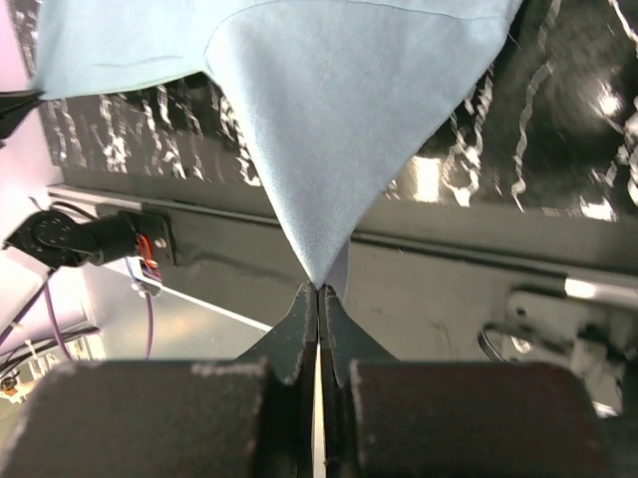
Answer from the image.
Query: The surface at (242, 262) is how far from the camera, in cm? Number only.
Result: 44.4
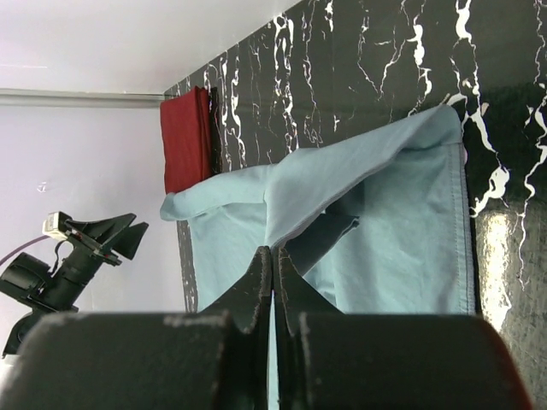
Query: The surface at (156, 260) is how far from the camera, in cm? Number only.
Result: 87.7
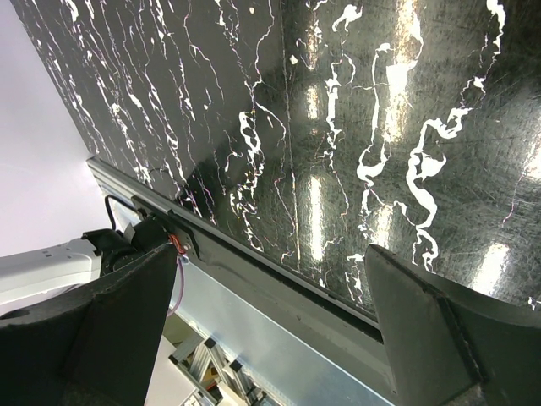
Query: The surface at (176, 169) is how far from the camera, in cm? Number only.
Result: 48.6
